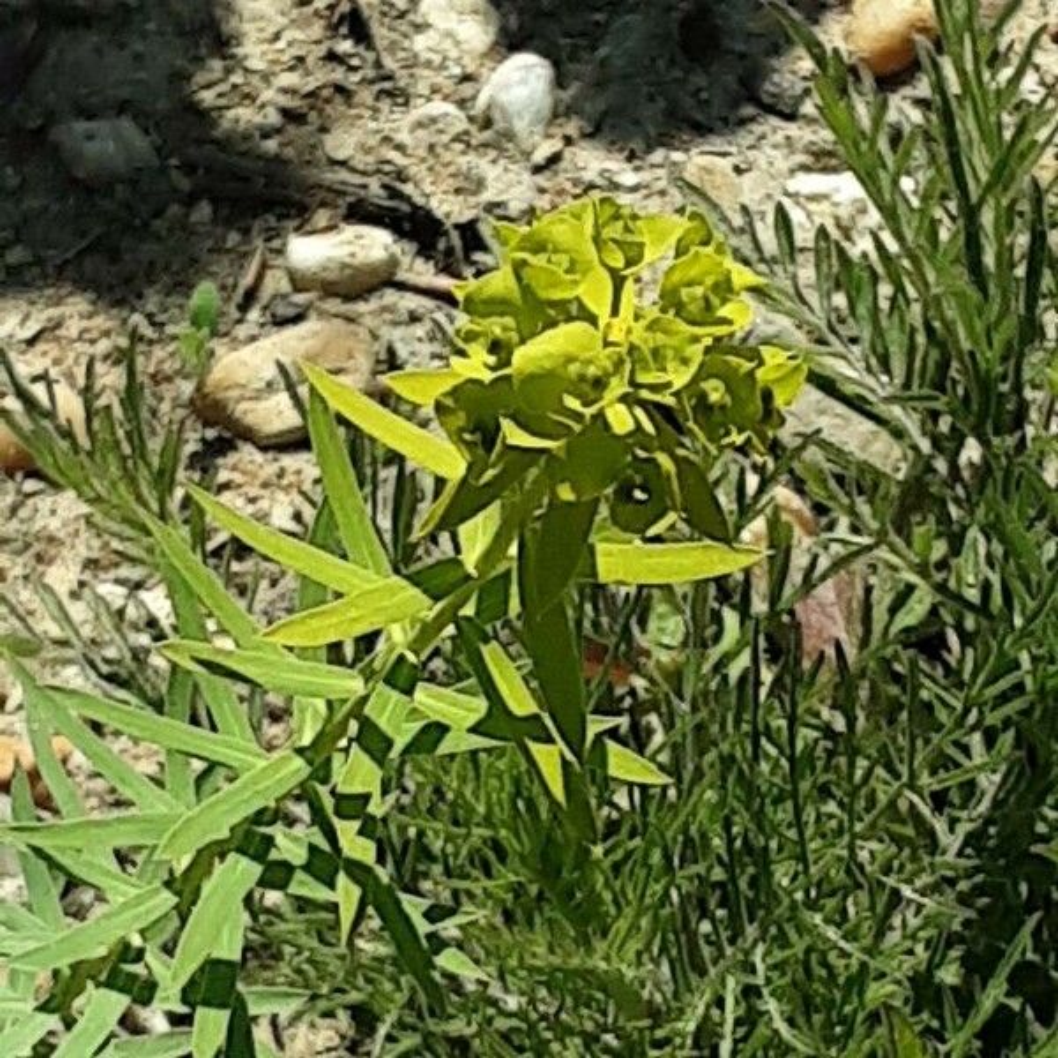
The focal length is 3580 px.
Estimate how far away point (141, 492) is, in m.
0.539
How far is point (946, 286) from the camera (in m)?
0.559
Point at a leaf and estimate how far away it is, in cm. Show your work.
Location: (164, 730)
Opposite edges: (52, 692), (267, 759)
Size in pixels = sqrt((267 - 52)^2 + (759 - 692)^2) = 225 px
Real size: about 3.1 cm
Distance = focal length * real size / size in pixels = 3580 * 3.1 / 225 = 49.3 cm
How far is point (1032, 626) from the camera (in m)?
0.518
